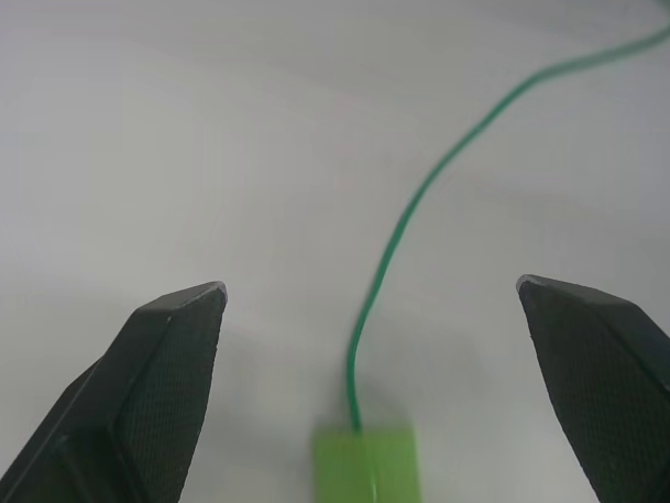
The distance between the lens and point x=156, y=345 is 2.6 inches.
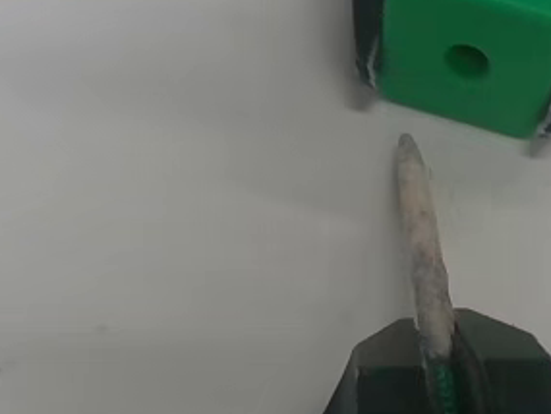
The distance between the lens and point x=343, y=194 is 4.8 inches.
